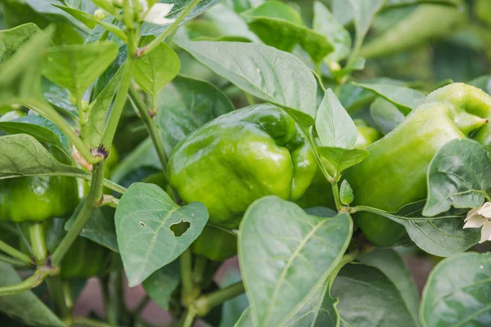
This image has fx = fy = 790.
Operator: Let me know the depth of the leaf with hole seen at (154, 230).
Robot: Roughly 17.5 inches
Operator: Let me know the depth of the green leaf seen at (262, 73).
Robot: Roughly 18.5 inches
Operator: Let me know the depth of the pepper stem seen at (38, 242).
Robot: Roughly 20.7 inches
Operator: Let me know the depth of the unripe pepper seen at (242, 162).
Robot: Roughly 18.9 inches
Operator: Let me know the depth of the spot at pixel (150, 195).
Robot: Roughly 18.5 inches
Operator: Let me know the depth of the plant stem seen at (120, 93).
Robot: Roughly 16.8 inches
